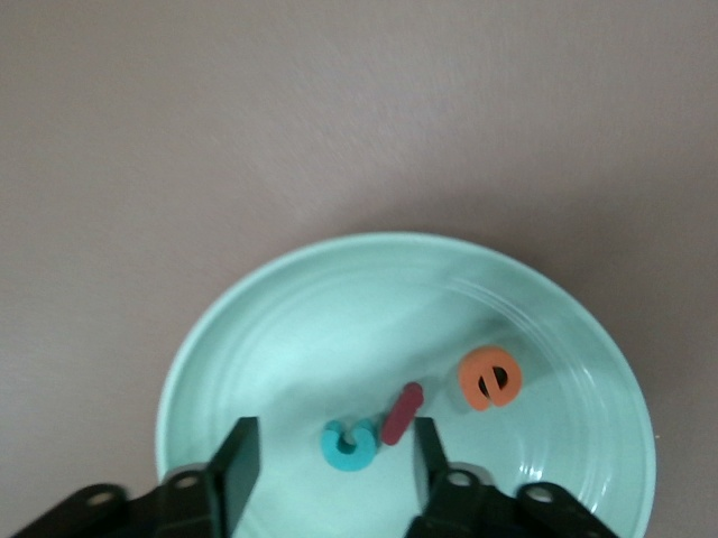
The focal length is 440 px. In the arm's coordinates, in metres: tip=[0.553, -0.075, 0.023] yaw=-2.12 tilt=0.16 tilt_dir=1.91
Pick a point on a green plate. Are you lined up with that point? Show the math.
Green plate: pixel (282, 325)
Where the gripper would land: (345, 403)
Error right in the image ≈ -0.025 m
Error up in the image ≈ 0.035 m
Image right, in the arm's axes = (cos(yaw), sin(yaw)) = (cos(-2.12), sin(-2.12)) = (-0.522, -0.853)
Image up, in the arm's axes = (-sin(yaw), cos(yaw)) = (0.853, -0.522)
Move = error right · image right + error up · image up = -0.025 · (-0.522, -0.853) + 0.035 · (0.853, -0.522) = (0.043, 0.003) m
New position = tip + move = (0.553, -0.075) + (0.043, 0.003) = (0.596, -0.072) m
Length of the move = √(0.043² + 0.003²) = 0.043 m
Lined up (within 0.02 m)? 0.043 ≥ 0.02, so no
